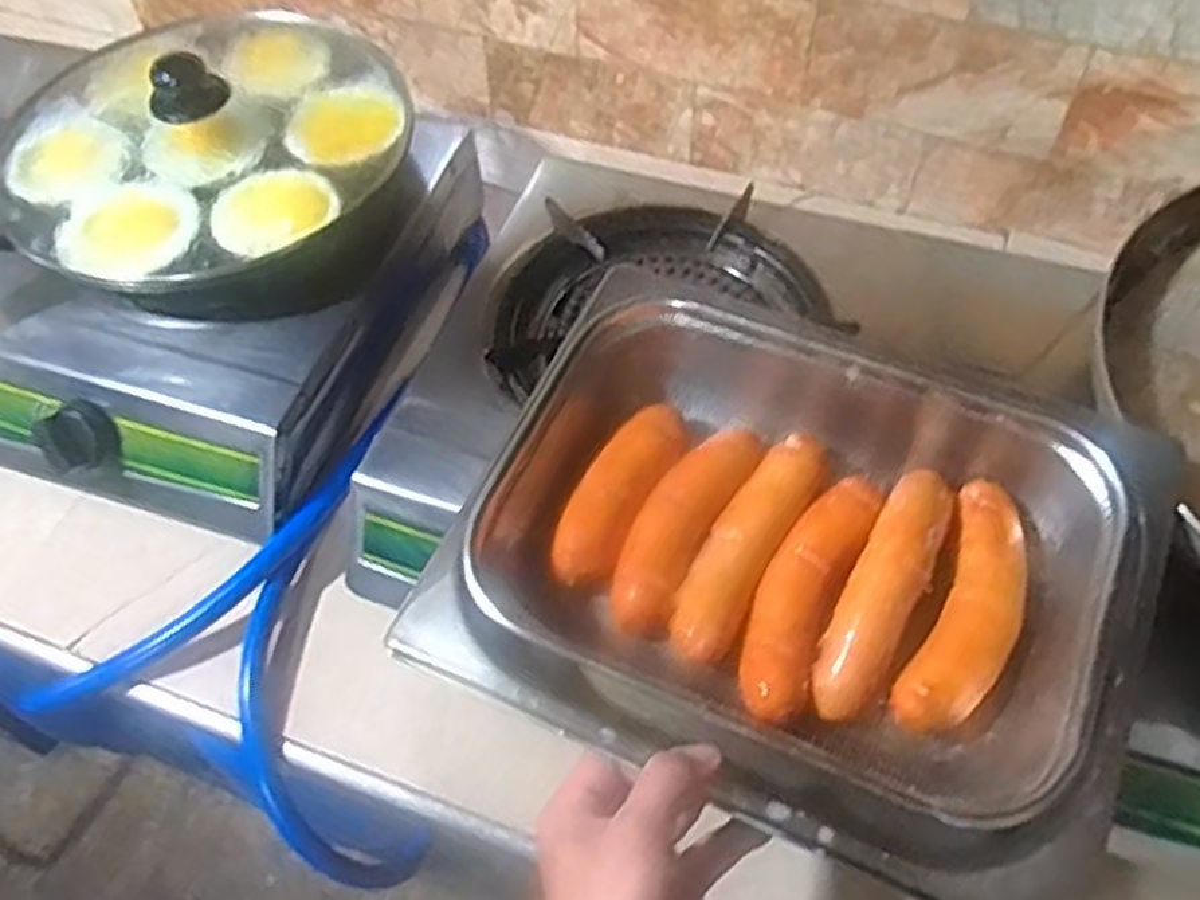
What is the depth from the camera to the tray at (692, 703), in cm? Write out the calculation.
Opposite edges: (477, 494), (1133, 704)
True size across the view ~ 35.9 cm
Size in the image = sqrt((1133 - 477)**2 + (704 - 494)**2) = 689 px
Focal length ~ 1010 px
Depth = focal length * true size / size in the image = 1010 * 35.9 / 689 = 52.6 cm
